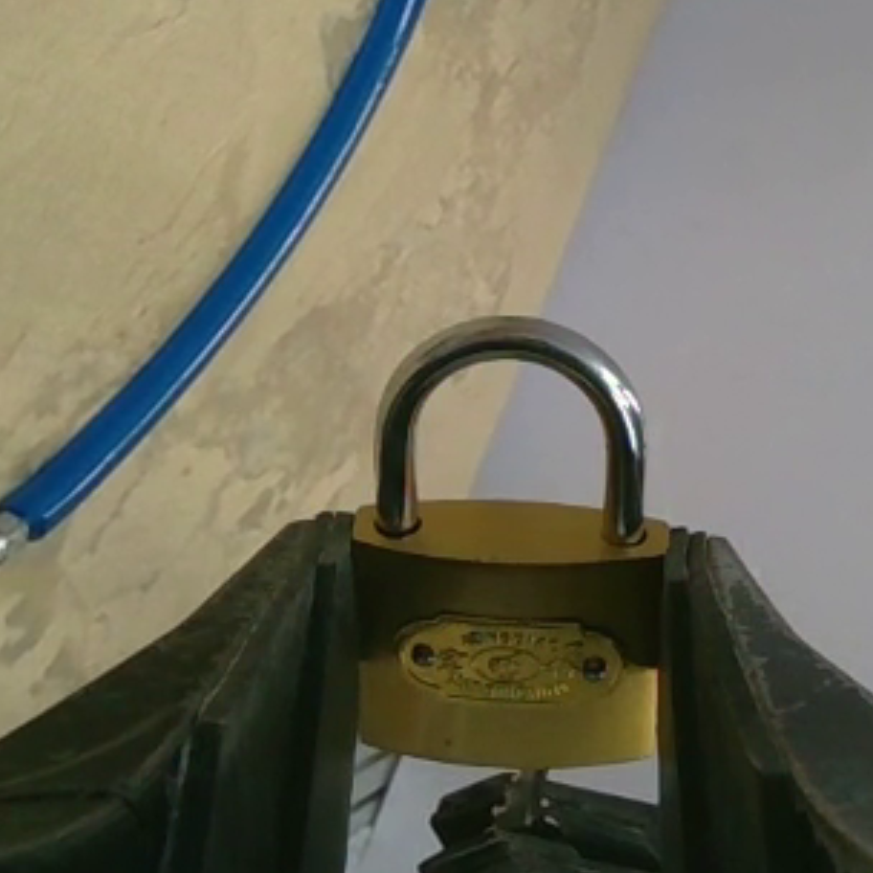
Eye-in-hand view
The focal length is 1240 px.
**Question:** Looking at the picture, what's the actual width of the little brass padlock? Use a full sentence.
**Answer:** The true width of the little brass padlock is 3.5 centimeters.

